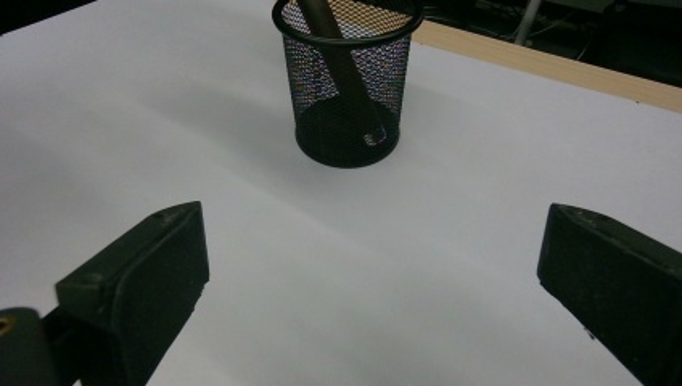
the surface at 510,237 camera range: 0.219 metres
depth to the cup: 0.206 metres
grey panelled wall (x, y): Not in this picture
